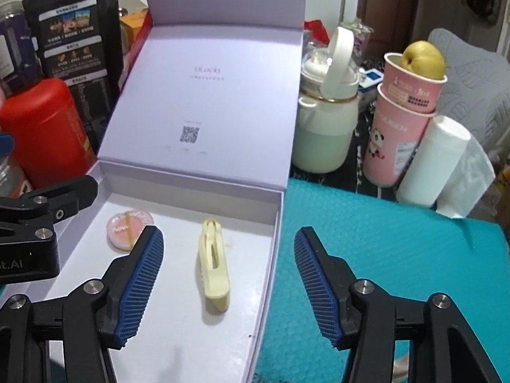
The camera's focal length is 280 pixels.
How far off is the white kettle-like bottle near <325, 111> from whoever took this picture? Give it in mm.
~313 mm
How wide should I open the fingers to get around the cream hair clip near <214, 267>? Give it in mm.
~24 mm
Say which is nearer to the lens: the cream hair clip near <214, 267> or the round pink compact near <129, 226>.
the cream hair clip
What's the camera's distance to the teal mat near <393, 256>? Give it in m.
~0.26 m
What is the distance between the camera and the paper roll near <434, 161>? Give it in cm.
~28 cm
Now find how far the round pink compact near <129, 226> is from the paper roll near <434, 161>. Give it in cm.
~37 cm
